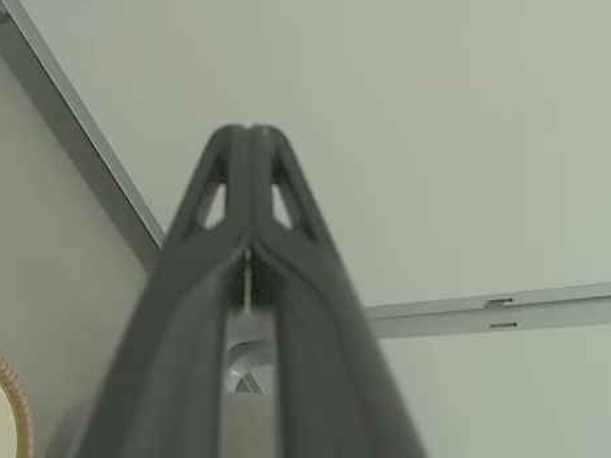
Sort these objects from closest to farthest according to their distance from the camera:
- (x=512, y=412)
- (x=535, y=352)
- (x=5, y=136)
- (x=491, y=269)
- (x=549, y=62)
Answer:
(x=549, y=62), (x=5, y=136), (x=491, y=269), (x=535, y=352), (x=512, y=412)

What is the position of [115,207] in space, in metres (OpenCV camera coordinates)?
(-0.260, -0.028, 0.872)

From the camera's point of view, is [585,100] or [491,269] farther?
[491,269]

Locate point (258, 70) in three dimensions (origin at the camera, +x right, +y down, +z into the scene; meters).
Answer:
(-0.046, -0.163, 0.649)

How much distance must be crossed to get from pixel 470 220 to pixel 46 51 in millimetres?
516

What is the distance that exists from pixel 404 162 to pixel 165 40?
293 mm

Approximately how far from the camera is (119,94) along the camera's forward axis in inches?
26.94

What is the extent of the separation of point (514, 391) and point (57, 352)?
25.43 inches

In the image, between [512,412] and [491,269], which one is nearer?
[491,269]

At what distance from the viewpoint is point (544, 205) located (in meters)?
0.76

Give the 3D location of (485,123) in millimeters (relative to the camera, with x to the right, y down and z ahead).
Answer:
(185, -110, 677)

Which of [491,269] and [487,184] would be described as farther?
[491,269]

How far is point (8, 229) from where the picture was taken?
2.223 feet

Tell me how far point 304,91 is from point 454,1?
173 mm

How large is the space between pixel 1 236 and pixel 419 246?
48.5 cm

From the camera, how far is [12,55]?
70.7cm

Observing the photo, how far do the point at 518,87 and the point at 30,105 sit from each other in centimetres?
54.5

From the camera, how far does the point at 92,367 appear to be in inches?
30.62

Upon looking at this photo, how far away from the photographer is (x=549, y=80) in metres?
0.63

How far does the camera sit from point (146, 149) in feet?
2.42

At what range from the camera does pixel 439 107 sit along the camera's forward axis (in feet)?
2.19

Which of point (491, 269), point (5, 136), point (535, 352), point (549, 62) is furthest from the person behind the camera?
point (535, 352)

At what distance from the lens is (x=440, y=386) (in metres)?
1.02
